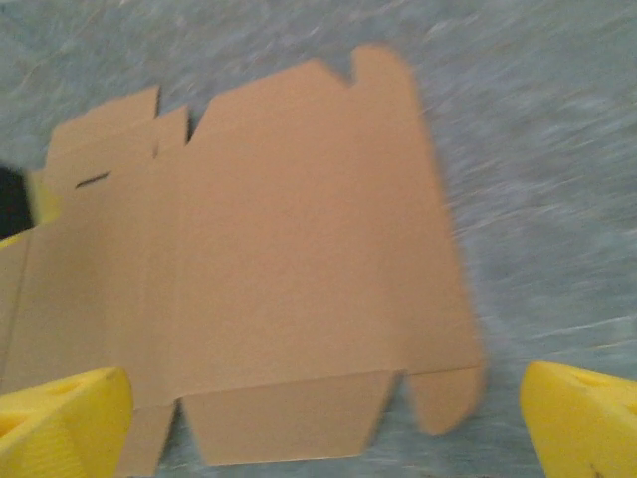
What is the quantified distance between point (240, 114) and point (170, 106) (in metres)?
0.082

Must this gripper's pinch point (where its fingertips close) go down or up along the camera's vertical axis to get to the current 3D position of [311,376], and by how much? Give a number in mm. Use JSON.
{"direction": "down", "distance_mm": 45}

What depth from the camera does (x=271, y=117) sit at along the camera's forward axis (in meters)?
0.299

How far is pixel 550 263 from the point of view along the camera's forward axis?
0.195 m

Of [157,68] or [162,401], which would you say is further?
[157,68]

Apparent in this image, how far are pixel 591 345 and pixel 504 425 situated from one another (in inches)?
2.17

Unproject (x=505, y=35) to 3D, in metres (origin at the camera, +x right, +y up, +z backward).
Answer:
(0.118, 0.130, -0.250)

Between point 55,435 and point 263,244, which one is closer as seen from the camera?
point 55,435

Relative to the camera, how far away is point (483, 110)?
23.7 cm

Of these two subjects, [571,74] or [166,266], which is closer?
[571,74]

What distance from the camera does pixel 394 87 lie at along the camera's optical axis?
0.267 metres

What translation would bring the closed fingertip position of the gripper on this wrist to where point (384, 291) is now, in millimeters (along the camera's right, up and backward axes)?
(35, 4, -128)

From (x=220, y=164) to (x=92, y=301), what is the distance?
0.147m

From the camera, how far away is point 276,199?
271 mm

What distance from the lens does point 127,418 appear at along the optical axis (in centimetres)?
9.3

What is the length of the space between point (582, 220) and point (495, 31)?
5.50 inches

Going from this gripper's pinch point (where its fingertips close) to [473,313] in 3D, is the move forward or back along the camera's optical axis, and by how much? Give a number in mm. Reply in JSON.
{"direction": "forward", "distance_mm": 107}

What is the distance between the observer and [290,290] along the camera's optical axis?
24.3 centimetres

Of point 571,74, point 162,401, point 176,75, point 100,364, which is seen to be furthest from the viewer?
point 176,75

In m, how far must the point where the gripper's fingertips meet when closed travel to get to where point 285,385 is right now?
0.142

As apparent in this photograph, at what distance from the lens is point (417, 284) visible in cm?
21.6

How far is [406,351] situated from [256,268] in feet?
0.359

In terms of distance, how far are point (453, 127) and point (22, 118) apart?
472mm

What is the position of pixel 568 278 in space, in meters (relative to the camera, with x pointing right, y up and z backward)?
(0.122, -0.021, -0.190)

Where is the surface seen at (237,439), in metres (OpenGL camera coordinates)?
(-0.049, -0.118, -0.223)

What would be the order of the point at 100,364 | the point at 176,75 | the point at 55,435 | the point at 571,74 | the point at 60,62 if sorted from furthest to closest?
the point at 60,62, the point at 176,75, the point at 100,364, the point at 571,74, the point at 55,435

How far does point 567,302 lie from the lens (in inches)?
7.36
